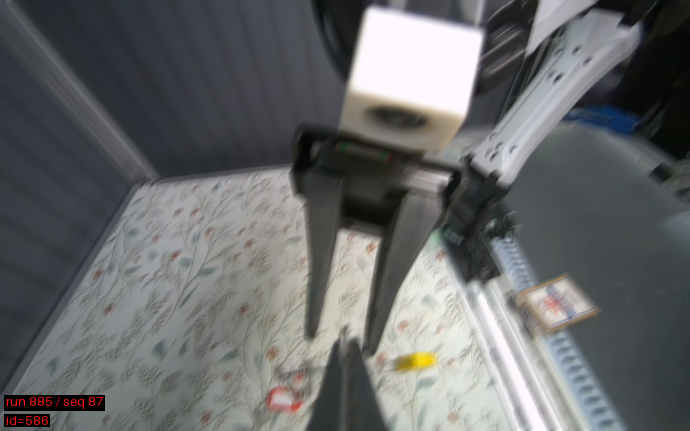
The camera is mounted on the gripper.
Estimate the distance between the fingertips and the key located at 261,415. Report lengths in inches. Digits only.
12.9
